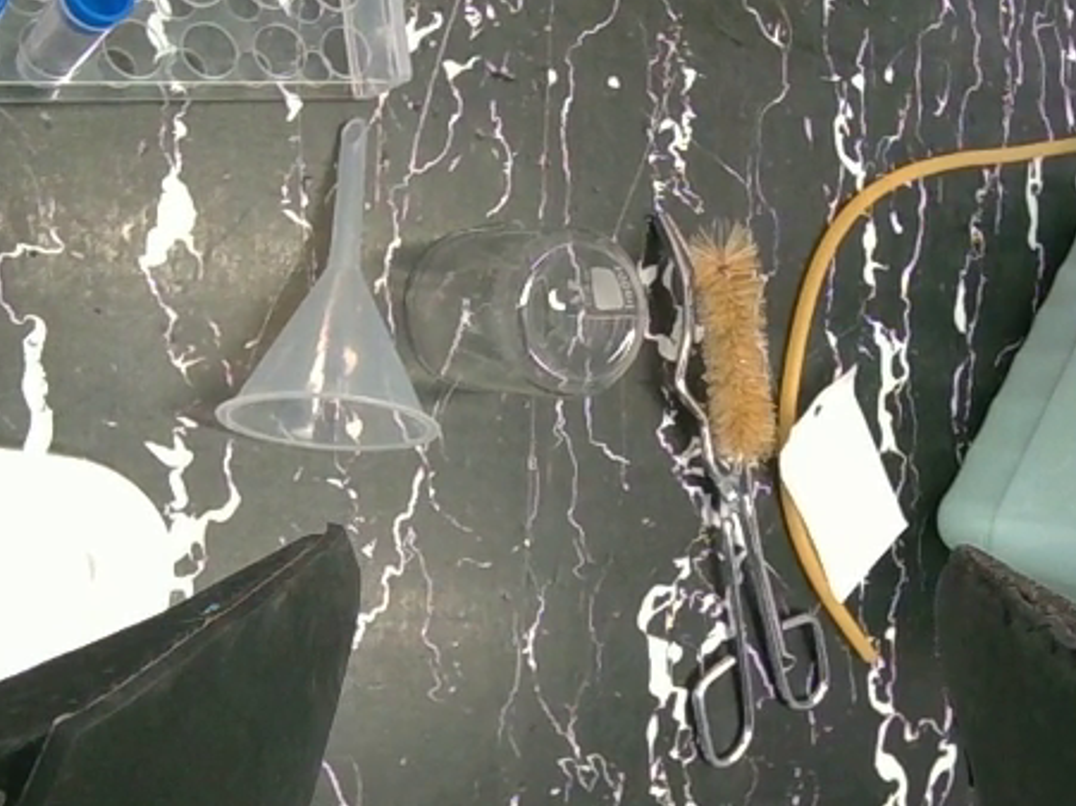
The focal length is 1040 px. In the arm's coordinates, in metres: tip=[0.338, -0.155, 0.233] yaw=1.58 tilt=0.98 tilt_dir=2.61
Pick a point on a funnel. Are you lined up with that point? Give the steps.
Funnel: at (325, 397)
Spot straight below the gripper: (229, 438)
Gap right in the picture ≈ 0.021 m
Gap up in the picture ≈ 0.014 m
Picture right, in the arm's axes = (cos(yaw), sin(yaw)) = (cos(1.58), sin(1.58)) = (-0.009, 1.000)
Picture up, in the arm's axes = (-sin(yaw), cos(yaw)) = (-1.000, -0.009)
Move = gap right × picture right + gap up × picture up = 0.021 × (-0.009, 1.000) + 0.014 × (-1.000, -0.009) = (-0.014, 0.021) m
Goal = tip + move = (0.338, -0.155) + (-0.014, 0.021) = (0.324, -0.134) m
Length of the move = √((-0.014)² + 0.021²) = 0.025 m
Lined up (within 0.02 m)? 0.025 ≥ 0.02, so no
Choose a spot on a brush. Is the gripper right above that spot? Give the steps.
Brush: at (726, 251)
Spot straight below the gripper: (229, 438)
Gap right in the picture ≈ 0.170 m
Gap up in the picture ≈ 0.063 m
Picture right, in the arm's axes = (cos(yaw), sin(yaw)) = (cos(1.58), sin(1.58)) = (-0.009, 1.000)
Picture up, in the arm's axes = (-sin(yaw), cos(yaw)) = (-1.000, -0.009)
Move = gap right × picture right + gap up × picture up = 0.170 × (-0.009, 1.000) + 0.063 × (-1.000, -0.009) = (-0.065, 0.169) m
Goal = tip + move = (0.338, -0.155) + (-0.065, 0.169) = (0.273, 0.014) m
Length of the move = √((-0.065)² + 0.169²) = 0.181 m
Lined up (within 0.02 m)? 0.181 ≥ 0.02, so no
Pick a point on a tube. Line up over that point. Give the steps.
Tube: at (94, 3)
Spot straight below the gripper: (229, 438)
Gap right in the picture ≈ -0.046 m
Gap up in the picture ≈ 0.103 m
Picture right, in the arm's axes = (cos(yaw), sin(yaw)) = (cos(1.58), sin(1.58)) = (-0.009, 1.000)
Picture up, in the arm's axes = (-sin(yaw), cos(yaw)) = (-1.000, -0.009)
Move = gap right × picture right + gap up × picture up = -0.046 × (-0.009, 1.000) + 0.103 × (-1.000, -0.009) = (-0.103, -0.047) m
Goal = tip + move = (0.338, -0.155) + (-0.103, -0.047) = (0.235, -0.202) m
Length of the move = √((-0.103)² + (-0.047)²) = 0.113 m
Lined up already (within 0.02 m)? 0.113 ≥ 0.02, so no
